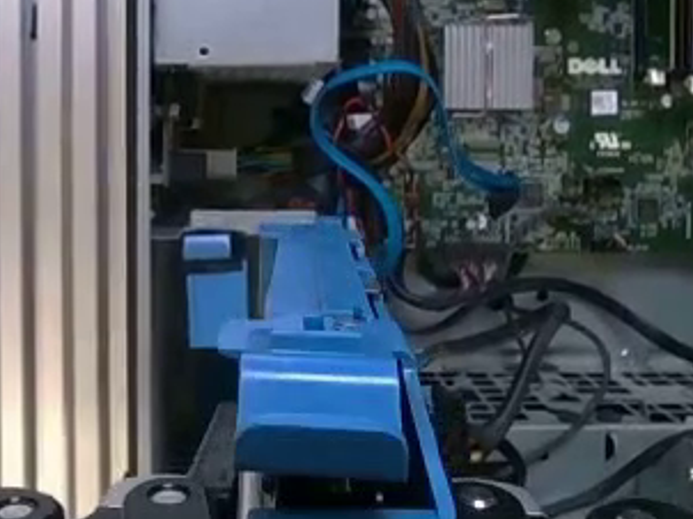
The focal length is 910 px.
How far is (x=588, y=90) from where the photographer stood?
465mm

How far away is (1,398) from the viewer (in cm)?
46.0

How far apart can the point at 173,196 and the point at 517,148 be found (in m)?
0.200

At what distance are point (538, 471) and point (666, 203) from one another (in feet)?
0.532

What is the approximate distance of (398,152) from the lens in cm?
39.8

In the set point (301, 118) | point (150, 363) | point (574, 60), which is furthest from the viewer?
point (574, 60)

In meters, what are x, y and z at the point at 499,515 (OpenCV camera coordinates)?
(0.019, 0.032, 0.122)

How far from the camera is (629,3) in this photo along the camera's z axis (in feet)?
1.511

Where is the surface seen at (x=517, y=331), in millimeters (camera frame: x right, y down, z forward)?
(85, 35, 478)

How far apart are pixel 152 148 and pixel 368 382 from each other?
0.715 feet

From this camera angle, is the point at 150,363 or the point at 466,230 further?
the point at 466,230

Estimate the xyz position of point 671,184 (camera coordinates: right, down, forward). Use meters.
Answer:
(0.162, -0.039, 0.478)

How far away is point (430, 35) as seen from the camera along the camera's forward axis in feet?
1.466

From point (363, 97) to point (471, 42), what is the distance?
7.4 centimetres

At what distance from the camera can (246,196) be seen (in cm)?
38.3

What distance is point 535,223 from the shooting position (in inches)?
18.58

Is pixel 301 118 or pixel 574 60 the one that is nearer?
pixel 301 118

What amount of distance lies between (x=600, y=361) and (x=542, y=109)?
136 mm

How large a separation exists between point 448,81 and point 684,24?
0.117 m

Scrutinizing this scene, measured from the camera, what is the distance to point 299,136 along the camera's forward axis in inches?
16.53

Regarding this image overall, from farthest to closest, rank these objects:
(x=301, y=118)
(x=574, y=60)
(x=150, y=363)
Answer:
(x=574, y=60) → (x=301, y=118) → (x=150, y=363)

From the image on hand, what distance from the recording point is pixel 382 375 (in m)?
0.118
